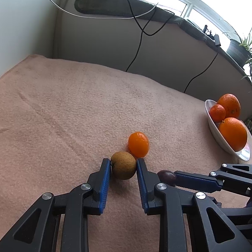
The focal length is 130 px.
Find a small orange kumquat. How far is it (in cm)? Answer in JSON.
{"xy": [139, 144], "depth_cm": 13.7}
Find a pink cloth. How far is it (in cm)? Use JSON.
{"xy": [63, 107], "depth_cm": 15.6}
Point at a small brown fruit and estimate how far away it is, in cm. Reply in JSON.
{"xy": [123, 167], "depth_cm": 11.2}
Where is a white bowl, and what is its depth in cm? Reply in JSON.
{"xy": [213, 126], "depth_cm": 20.0}
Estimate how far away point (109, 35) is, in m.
0.309
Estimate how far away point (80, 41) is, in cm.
32.0
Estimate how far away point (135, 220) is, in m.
0.097
